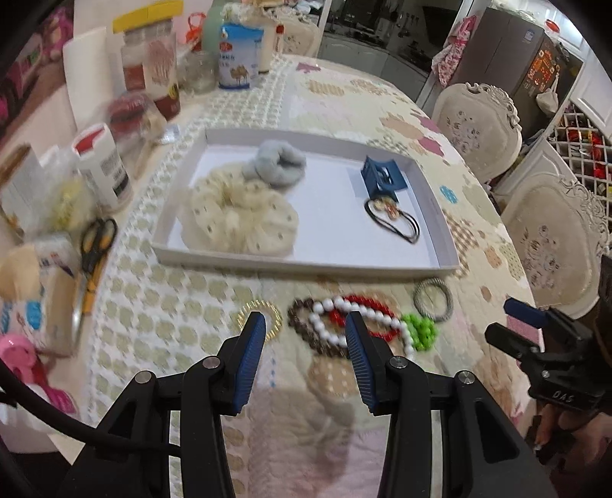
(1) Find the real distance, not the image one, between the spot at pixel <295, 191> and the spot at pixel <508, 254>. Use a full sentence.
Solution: The distance separating the spot at pixel <295, 191> and the spot at pixel <508, 254> is roughly 0.415 m.
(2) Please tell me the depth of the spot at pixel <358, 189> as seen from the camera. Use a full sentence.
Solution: From the viewpoint of this photo, the spot at pixel <358, 189> is 0.310 m away.
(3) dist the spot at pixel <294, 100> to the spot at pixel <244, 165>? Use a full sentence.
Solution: The estimated distance from the spot at pixel <244, 165> to the spot at pixel <294, 100> is 0.308 m.
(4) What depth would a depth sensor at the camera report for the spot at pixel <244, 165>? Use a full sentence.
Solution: Measured from the camera, the spot at pixel <244, 165> is 0.248 m away.
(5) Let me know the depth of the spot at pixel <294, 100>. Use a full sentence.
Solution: The photo places the spot at pixel <294, 100> at a depth of 0.436 m.
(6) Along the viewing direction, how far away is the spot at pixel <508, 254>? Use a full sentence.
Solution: In camera coordinates, the spot at pixel <508, 254> has a depth of 0.331 m.
